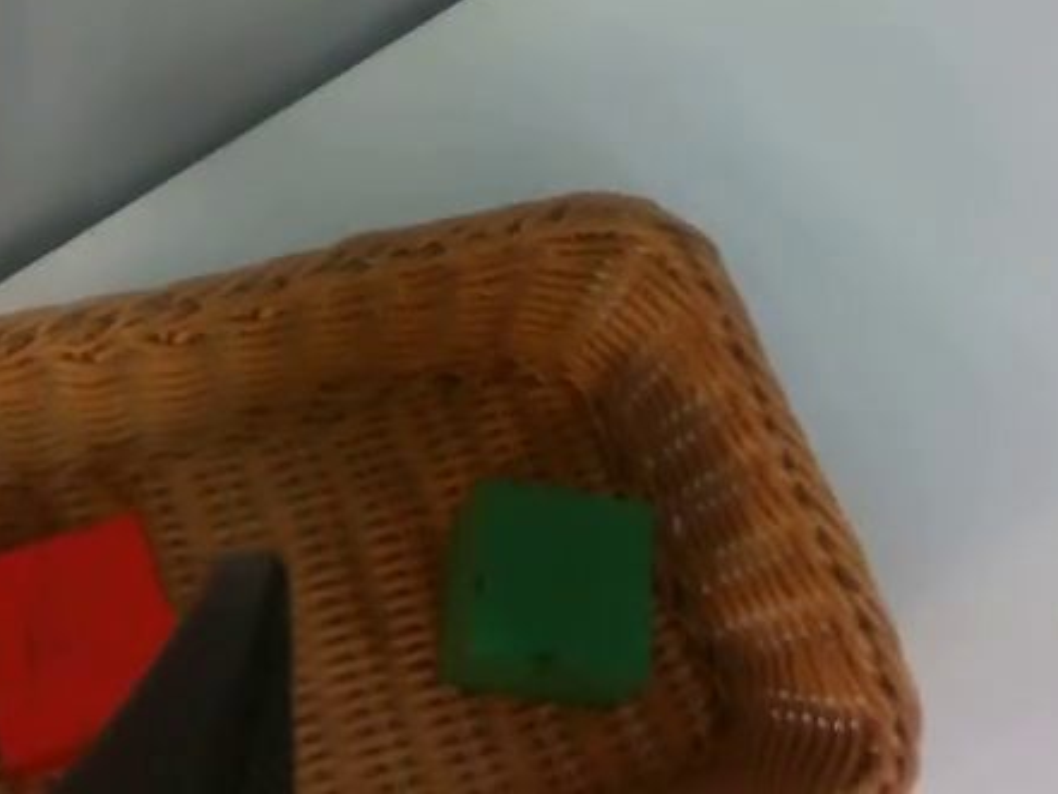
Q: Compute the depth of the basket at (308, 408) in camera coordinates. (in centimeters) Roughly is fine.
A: 45 cm from the camera.
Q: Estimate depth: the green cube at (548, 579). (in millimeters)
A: The camera is 392 mm from the green cube at (548, 579).
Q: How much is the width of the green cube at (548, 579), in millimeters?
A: That'd be about 56 mm.
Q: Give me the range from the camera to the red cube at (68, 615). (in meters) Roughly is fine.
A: Depth: 0.37 m.
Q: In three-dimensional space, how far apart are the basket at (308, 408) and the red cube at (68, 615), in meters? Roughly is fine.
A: roughly 0.11 m
